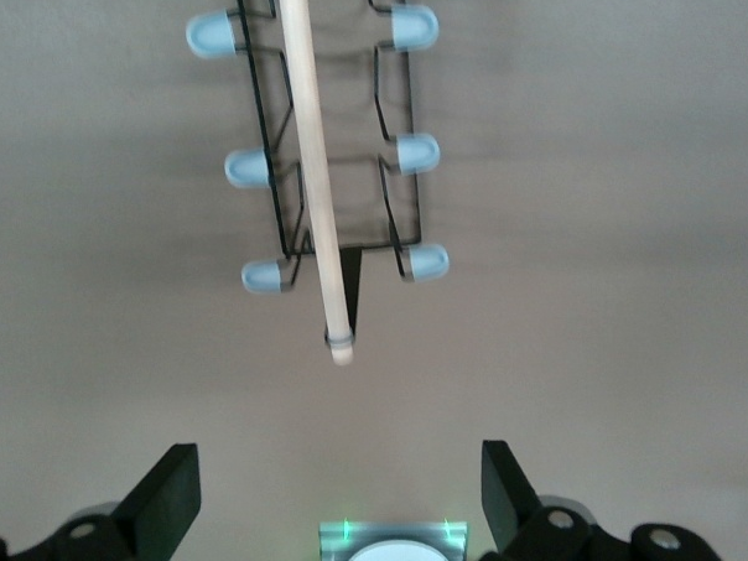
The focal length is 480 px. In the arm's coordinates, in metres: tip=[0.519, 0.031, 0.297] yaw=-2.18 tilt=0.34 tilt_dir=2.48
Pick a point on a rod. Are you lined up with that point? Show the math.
Rod: at (315, 164)
Spot straight below the gripper: (366, 199)
Error right in the picture ≈ -0.021 m
Error up in the picture ≈ 0.071 m
Picture right, in the arm's axes = (cos(yaw), sin(yaw)) = (cos(-2.18), sin(-2.18)) = (-0.572, -0.820)
Picture up, in the arm's axes = (-sin(yaw), cos(yaw)) = (0.820, -0.572)
Move = error right · picture right + error up · picture up = -0.021 · (-0.572, -0.820) + 0.071 · (0.820, -0.572) = (0.070, -0.023) m
Target = tip + move = (0.519, 0.031) + (0.070, -0.023) = (0.589, 0.008) m
Distance to move = √(0.070² + (-0.023)²) = 0.074 m
Lined up (within 0.02 m)? 0.074 ≥ 0.02, so no
